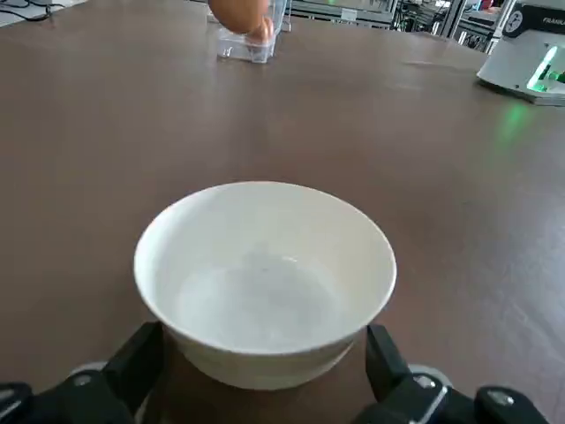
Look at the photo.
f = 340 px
- What is the remaining forward travel for the fingers to reach the white bowl @ <264, 283>? In meters, please. Return JSON.
- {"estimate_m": 0.036}
- how much to move the arm left or right and up or down so it lines up with the white bowl @ <264, 283>
In meters, please. Return JSON. Positive means right and up.
- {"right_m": -0.003, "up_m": 0.009}
